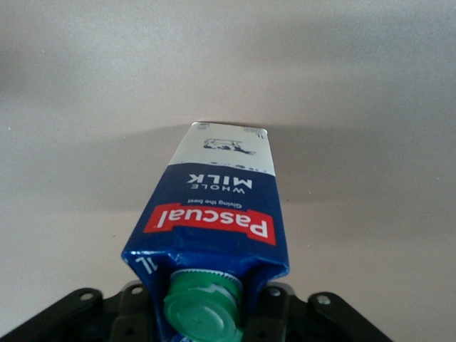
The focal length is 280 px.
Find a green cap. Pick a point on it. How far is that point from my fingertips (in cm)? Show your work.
Where the fingertips would meet: pixel (212, 278), depth ≈ 16.4 cm
Green cap: pixel (203, 298), depth ≈ 9.7 cm
Ahead = object depth - fingertip depth = 9.7 - 16.4 = -6.7 cm
Right of the fingertips ≈ 0.1 cm
Down from the fingertips ≈ -1.8 cm
Straight-line distance = sqrt(ahead^2 + right^2 + down^2) = sqrt((-6.7)^2 + 0.1^2 + (-1.8)^2) = 6.9 cm
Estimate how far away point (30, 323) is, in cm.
9.4
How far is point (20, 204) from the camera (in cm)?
31.8
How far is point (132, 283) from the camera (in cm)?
12.0
